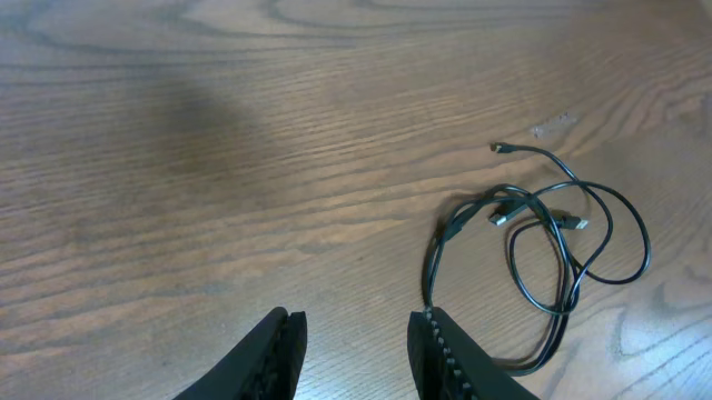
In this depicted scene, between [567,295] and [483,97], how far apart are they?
0.775 ft

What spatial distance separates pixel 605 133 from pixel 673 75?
0.22 m

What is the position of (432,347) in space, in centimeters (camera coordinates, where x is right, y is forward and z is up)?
(1.6, 8.1, -3.3)

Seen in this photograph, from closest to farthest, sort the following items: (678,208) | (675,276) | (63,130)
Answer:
(63,130) < (675,276) < (678,208)

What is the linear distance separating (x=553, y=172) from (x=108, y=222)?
1.456ft

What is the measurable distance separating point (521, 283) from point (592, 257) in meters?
0.09

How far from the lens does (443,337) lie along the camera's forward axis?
0.08m

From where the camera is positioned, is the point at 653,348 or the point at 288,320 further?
the point at 653,348

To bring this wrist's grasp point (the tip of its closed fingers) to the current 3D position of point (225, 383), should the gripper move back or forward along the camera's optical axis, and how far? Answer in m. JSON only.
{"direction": "back", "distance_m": 0.037}

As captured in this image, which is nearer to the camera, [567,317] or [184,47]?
[184,47]

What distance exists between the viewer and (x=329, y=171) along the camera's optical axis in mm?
331

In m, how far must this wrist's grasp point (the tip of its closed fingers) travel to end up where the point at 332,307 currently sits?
0.21

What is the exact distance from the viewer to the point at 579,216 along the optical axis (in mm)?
416

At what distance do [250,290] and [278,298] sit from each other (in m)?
0.02

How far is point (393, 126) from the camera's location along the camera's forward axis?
367mm

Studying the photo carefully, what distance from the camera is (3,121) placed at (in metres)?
0.26

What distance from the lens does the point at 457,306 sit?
1.102ft

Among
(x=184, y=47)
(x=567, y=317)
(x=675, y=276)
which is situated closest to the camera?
(x=184, y=47)

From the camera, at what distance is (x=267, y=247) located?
295 millimetres

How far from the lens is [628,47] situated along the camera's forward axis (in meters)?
0.54

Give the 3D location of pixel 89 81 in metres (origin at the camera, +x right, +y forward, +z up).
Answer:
(-0.215, 0.285, 0.095)

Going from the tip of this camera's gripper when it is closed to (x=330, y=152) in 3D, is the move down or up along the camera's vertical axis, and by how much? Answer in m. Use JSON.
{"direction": "up", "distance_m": 0.078}

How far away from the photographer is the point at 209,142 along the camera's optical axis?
0.30m

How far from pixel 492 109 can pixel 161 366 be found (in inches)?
15.85

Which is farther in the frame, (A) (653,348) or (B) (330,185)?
(A) (653,348)

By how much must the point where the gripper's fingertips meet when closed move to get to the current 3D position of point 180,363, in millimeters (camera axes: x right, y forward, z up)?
(-125, 159, -83)

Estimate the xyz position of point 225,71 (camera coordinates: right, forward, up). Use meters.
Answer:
(-0.121, 0.325, 0.116)
